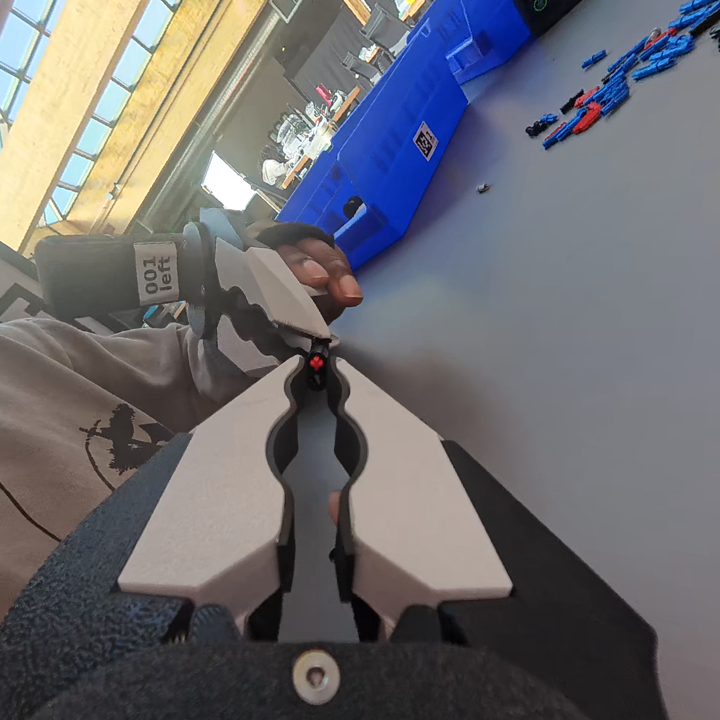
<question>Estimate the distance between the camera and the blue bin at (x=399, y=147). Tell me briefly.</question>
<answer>About 45.7 cm from the camera.</answer>
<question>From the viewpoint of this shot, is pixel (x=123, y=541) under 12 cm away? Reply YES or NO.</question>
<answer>YES</answer>
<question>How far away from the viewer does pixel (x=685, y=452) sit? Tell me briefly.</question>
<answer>12.5 cm or so.</answer>
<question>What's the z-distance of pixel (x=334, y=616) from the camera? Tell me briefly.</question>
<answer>17.6 cm, roughly.</answer>
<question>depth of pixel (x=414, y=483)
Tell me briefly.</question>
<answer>Depth: 8.2 cm.</answer>
